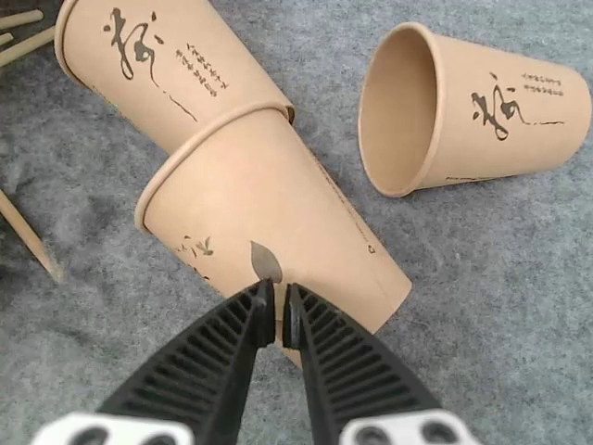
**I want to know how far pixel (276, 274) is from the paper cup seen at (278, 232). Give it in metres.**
Roughly 0.019 metres in a straight line.

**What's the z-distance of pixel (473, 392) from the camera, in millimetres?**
Pixel (473, 392) sits about 175 millimetres away.

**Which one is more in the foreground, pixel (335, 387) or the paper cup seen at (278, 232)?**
Should be pixel (335, 387).

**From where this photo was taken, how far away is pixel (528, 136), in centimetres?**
The camera is 16.9 centimetres from pixel (528, 136).

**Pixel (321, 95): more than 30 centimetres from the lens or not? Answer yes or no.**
No.

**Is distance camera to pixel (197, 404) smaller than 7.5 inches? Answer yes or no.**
Yes.

